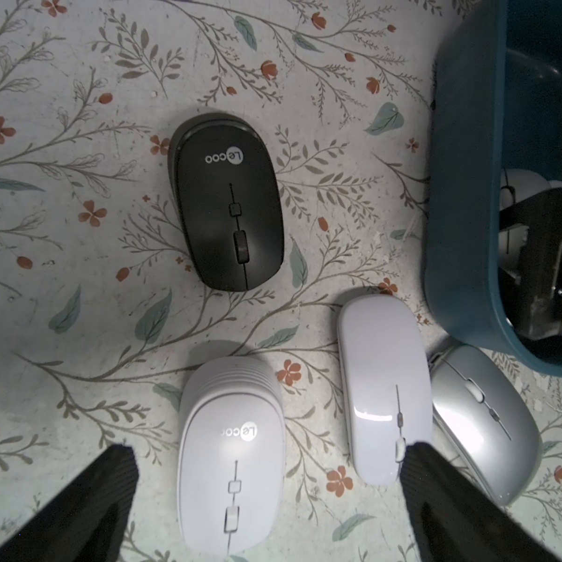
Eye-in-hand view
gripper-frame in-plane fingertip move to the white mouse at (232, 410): left by 15 mm; down by 38 mm
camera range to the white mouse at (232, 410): 158 mm
